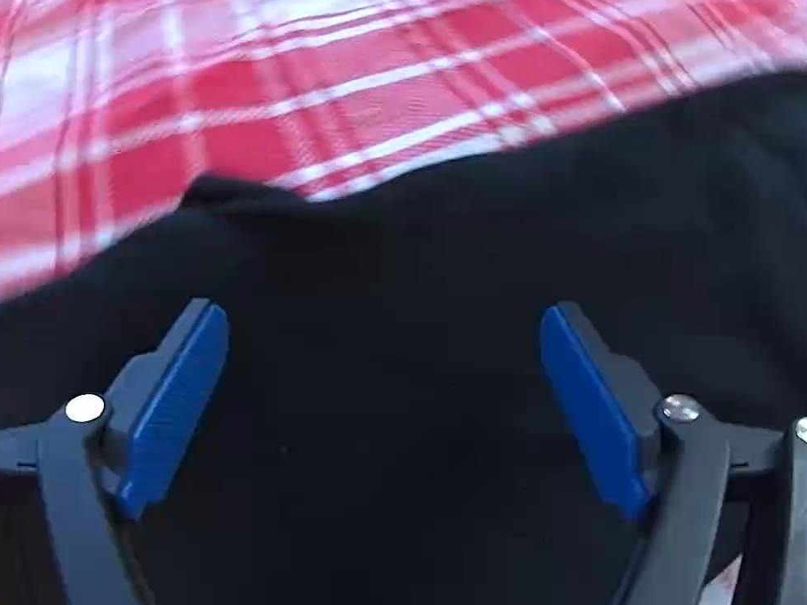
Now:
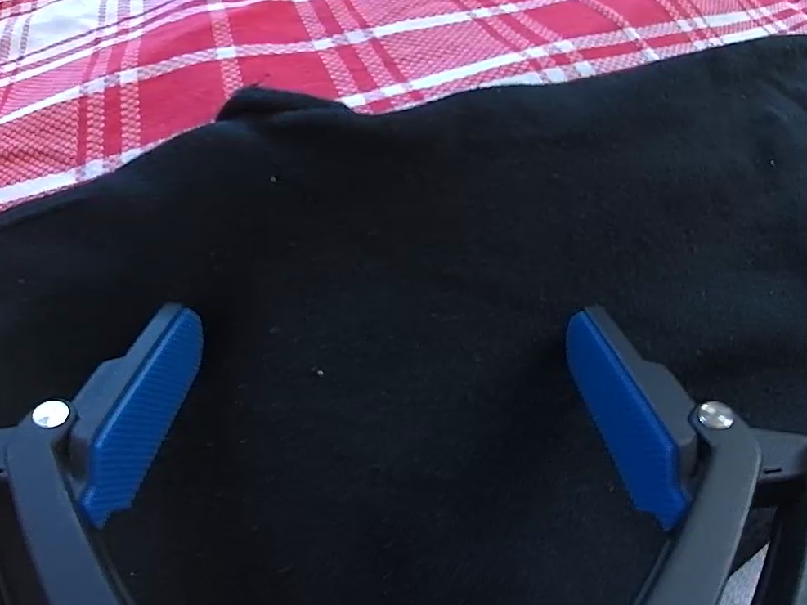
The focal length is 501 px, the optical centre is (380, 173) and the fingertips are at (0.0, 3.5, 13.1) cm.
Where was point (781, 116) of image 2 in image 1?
[745, 164]
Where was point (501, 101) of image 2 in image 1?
[448, 180]
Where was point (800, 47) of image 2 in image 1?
[769, 83]
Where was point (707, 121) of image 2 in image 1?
[665, 179]
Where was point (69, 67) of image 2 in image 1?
[43, 134]
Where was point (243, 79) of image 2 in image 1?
[206, 153]
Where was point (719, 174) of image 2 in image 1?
[677, 234]
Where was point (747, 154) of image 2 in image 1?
[707, 212]
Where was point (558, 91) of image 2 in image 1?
[509, 162]
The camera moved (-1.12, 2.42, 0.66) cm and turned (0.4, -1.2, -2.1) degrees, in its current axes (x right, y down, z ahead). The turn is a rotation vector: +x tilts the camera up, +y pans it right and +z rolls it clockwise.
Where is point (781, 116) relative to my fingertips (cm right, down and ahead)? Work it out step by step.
Same point in image 1: (745, 164)
Lens distortion: too large to triangulate
Depth ≈ 14.9 cm
Right of the camera ≈ 15.7 cm
Down from the camera ≈ -2.2 cm
Offset = (right, down, depth) − fingertips = (15.7, -2.2, 14.9) − (0.0, 3.5, 13.1) = (15.7, -5.7, 1.8) cm
Between the fingers? no
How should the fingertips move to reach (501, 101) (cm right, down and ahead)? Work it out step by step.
Same point in image 1: (448, 180)
Lens distortion: small
Without the rotation = (448, 180) rotated by (-0.4, 1.2, 2.1) degrees = (458, 186)
Shift in y = 186 − 101 = 85 px
Pixels from centre = 186 − 173 = 13 px
Depth = (focal length × move down − pixels from centre × move ahead) ÷ shift = (501 × 2.42 − 13 × 0.66) ÷ 85 = (1212.42 − 8.58) ÷ 85 = 1203.84 ÷ 85 = 14.2 cm
Right of the camera = (x − centre x) × depth ÷ focal length = (501 − 380) × 14.2 ÷ 501 = 3.4 cm
Down from the camera = (y − centre y) × depth ÷ focal length = (101 − 173) × 14.2 ÷ 501 = -2.0 cm
Offset = (right, down, depth) − fingertips = (3.4, -2.0, 14.2) − (0.0, 3.5, 13.1) = (3.4, -5.5, 1.1) cm
Between the fingers? no
